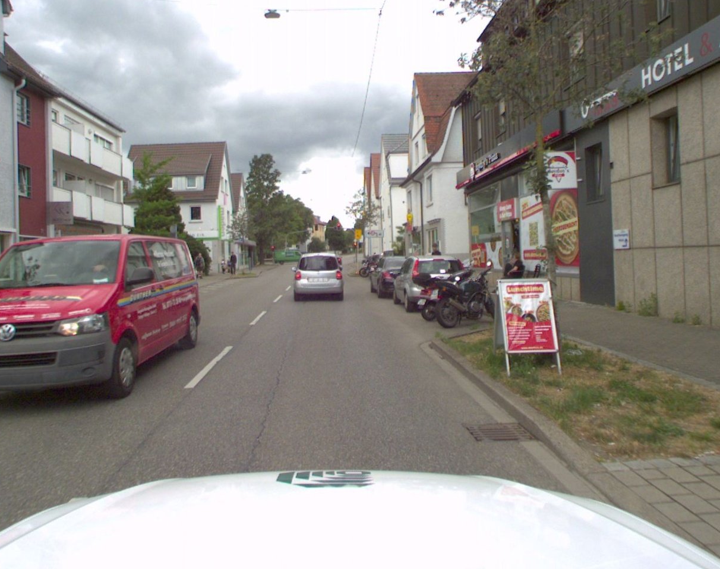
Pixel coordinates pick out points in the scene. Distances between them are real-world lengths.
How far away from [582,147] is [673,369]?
8.47 m

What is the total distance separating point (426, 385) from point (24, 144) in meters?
17.1

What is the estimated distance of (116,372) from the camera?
21.2 ft

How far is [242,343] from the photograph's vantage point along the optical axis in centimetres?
997

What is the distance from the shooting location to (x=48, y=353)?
6160 millimetres

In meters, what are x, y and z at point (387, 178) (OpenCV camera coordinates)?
(2.33, -9.79, 53.38)

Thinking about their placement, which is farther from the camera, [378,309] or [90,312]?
[378,309]

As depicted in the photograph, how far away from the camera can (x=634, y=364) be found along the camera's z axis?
24.3ft

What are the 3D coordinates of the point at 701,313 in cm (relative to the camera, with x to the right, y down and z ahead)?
(567, 46, 1023)

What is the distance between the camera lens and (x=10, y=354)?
5.75m

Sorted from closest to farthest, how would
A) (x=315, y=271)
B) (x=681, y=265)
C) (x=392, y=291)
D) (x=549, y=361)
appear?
(x=549, y=361)
(x=681, y=265)
(x=315, y=271)
(x=392, y=291)

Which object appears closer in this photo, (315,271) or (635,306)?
(635,306)

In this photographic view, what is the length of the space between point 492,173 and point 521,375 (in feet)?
50.8

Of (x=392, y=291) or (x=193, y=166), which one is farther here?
(x=193, y=166)

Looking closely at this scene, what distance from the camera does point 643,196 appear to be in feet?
38.3

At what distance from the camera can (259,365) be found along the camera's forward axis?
7.97 meters

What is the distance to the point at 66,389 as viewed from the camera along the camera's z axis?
21.8 feet

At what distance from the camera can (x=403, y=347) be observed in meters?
9.45

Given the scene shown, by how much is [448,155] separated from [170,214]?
80.5 ft

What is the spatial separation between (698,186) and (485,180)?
42.1 ft

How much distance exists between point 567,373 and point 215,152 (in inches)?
2061

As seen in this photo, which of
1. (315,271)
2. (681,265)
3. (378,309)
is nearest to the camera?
(681,265)

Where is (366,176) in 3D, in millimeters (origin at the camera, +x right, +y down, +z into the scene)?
(515, -14413, 76924)
